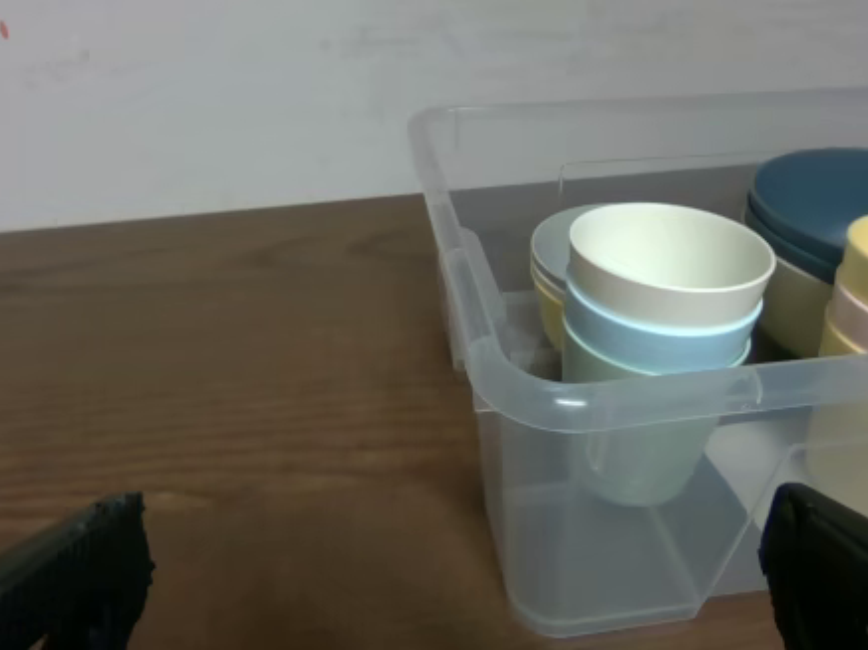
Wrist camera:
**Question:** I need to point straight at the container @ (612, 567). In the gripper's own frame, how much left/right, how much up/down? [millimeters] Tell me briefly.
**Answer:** You'd move 62 millimeters right and 118 millimeters down.

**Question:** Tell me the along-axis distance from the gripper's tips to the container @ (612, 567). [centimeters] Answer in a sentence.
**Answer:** Ignoring sideways offset, the container @ (612, 567) is ahead of the fingertips along the tool axis by 9 centimeters.

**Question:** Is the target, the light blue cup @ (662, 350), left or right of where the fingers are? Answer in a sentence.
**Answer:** With the gripper as reference, the light blue cup @ (662, 350) sits to the right.

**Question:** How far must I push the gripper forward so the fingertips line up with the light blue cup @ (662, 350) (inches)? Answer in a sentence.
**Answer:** Along the gripper's pointing direction, the light blue cup @ (662, 350) lies ahead of the fingertips by 5 inches.

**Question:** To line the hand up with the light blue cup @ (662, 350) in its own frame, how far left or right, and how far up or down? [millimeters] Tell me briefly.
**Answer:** It's 80 millimeters right and 49 millimeters down.

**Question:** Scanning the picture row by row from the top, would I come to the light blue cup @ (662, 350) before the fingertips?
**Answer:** Yes.

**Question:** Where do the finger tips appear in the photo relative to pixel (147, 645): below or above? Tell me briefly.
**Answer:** In the photo, the finger tips are above pixel (147, 645).

